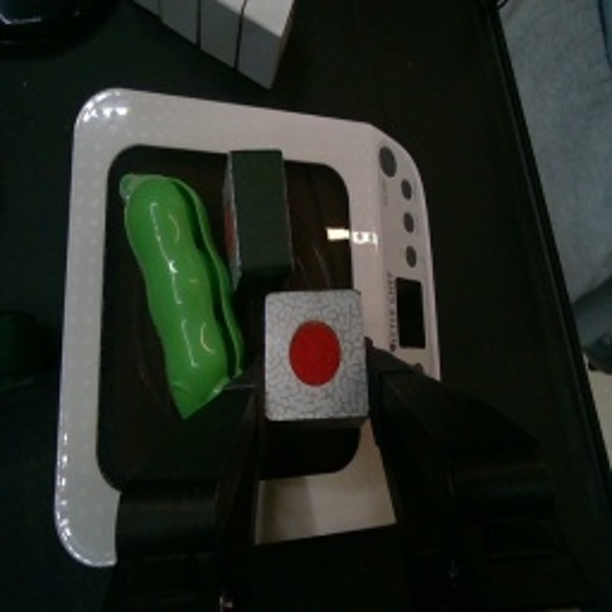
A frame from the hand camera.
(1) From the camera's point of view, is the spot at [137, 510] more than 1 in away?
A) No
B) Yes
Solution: B)
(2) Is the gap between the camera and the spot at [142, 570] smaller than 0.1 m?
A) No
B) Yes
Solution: B)
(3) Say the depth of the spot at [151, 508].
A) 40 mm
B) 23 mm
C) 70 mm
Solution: C)
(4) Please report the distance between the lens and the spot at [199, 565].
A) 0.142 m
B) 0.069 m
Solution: B)
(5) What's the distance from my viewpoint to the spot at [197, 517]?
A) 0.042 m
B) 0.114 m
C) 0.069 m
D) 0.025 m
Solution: C)
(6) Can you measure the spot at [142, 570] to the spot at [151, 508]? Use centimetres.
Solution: 0.8 cm
